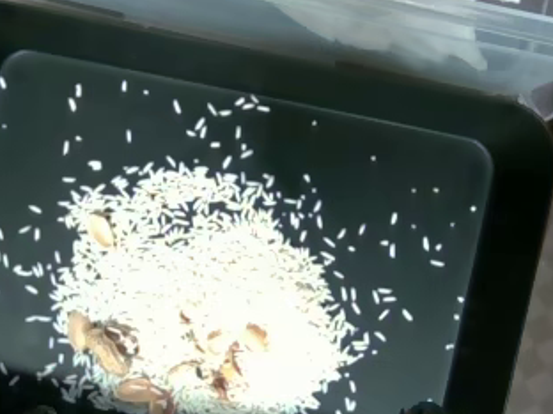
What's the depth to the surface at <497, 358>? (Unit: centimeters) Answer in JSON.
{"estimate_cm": 26.6}
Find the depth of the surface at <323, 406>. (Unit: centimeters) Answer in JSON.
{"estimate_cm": 28.1}
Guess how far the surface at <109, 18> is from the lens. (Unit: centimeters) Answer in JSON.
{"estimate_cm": 25.1}
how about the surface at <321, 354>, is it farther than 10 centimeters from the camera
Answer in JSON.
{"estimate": true}
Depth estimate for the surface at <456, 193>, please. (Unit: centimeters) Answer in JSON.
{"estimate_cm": 28.9}
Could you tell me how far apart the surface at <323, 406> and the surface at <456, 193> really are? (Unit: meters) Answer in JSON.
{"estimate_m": 0.122}
